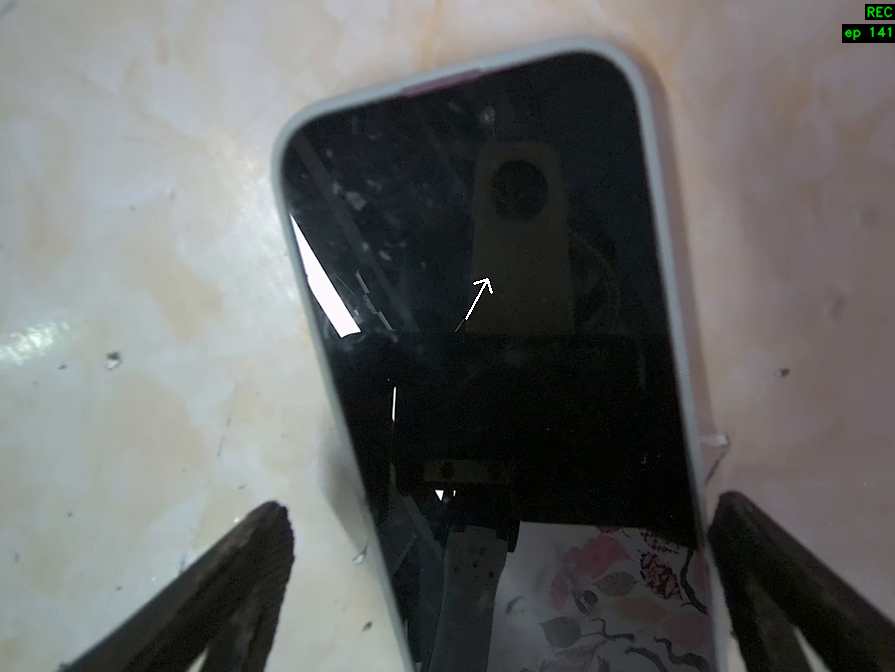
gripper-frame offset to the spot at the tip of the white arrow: left 1 mm / up 45 mm / forward 20 mm
